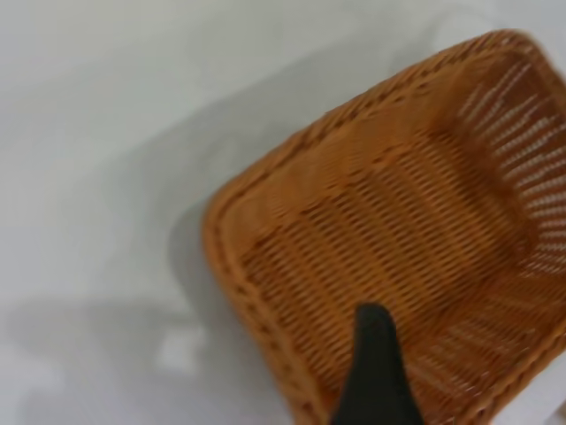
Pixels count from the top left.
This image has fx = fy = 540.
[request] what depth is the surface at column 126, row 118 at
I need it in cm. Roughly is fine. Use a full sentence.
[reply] The estimated depth of the surface at column 126, row 118 from the camera is 39 cm.
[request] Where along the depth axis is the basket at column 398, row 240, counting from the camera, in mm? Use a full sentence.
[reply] The range from the camera to the basket at column 398, row 240 is 417 mm.
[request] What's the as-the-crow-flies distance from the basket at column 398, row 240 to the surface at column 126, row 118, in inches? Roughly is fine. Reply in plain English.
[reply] Straight-line distance, the basket at column 398, row 240 to the surface at column 126, row 118: 9 in.
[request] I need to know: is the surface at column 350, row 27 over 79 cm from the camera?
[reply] no
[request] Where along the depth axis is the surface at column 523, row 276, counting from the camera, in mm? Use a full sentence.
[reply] The surface at column 523, row 276 sits 423 mm from the camera.
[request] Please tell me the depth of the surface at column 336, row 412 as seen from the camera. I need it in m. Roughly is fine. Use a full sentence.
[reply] Seen from the camera, the surface at column 336, row 412 lies at a depth of 0.09 m.
